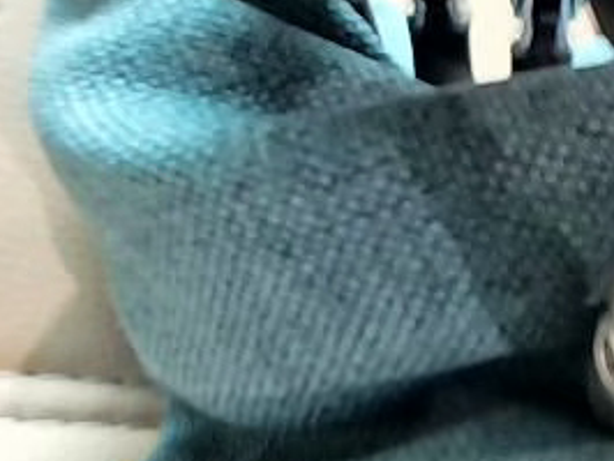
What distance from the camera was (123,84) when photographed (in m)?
0.091

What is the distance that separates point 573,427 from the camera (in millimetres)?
79

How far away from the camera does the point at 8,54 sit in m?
0.121

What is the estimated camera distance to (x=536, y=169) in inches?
2.99

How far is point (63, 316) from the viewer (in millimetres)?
123

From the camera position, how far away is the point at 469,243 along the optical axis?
0.258ft

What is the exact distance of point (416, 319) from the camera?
0.079 metres

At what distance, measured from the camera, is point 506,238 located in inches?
3.06

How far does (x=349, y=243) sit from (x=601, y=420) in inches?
1.44

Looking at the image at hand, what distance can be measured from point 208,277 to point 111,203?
0.015 metres

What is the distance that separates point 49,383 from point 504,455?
0.074 m

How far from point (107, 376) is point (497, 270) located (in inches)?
2.87

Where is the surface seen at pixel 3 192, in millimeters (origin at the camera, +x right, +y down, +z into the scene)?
(-43, -6, 119)

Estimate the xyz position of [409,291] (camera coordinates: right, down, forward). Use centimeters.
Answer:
(1.2, 0.7, 7.9)

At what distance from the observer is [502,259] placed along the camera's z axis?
0.078m

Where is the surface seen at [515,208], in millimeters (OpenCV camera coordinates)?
(24, -2, 77)
